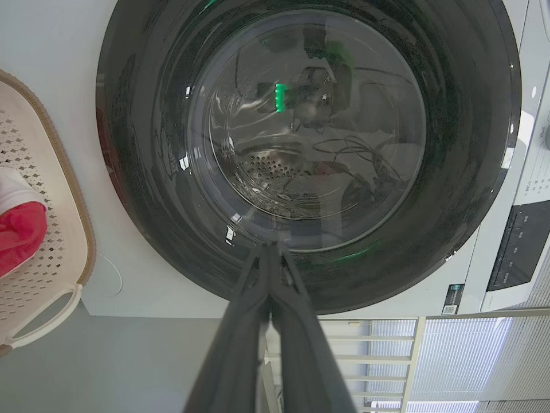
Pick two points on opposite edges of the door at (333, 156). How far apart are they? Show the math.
Physical size ≈ 41.9 cm
Opposite edges: (117, 156), (502, 156)
Size in the image = 502 − 117 = 385 px
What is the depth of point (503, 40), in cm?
24.3
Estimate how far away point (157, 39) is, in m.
0.27
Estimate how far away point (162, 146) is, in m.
0.32
